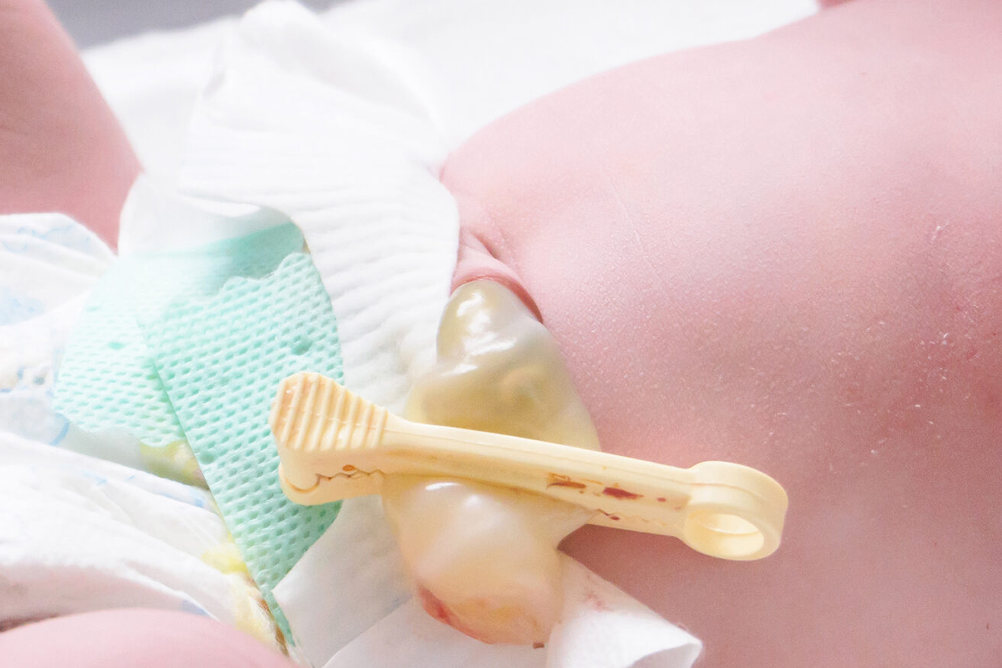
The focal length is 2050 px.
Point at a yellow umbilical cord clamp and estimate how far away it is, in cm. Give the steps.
Location: (554, 471)
Opposite edges: (270, 424), (784, 517)
Apparent span = √((784 - 270)² + (517 - 424)²) = 522 px
Actual span ≈ 5.4 cm
Distance from the camera = focal length × actual span / apparent span = 2050 × 5.4 / 522 = 21.2 cm
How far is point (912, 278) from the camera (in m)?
0.227
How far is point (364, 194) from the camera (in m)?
0.241
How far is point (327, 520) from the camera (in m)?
0.225
